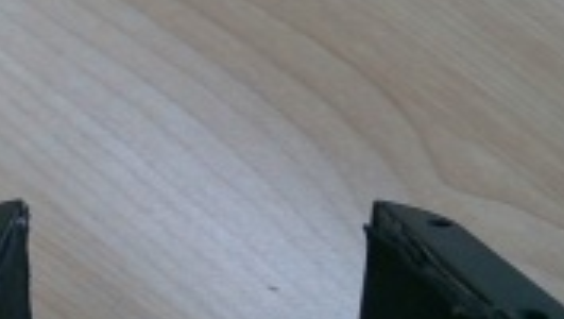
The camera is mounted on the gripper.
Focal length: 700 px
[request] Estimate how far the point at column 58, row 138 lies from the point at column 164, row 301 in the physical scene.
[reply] 5.4cm
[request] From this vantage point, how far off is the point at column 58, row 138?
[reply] 18.5cm
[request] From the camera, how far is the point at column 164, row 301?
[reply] 17.6cm
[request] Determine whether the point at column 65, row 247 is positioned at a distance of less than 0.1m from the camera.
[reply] No
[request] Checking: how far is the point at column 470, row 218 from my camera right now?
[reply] 20.0cm
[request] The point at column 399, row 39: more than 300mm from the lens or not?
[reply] No
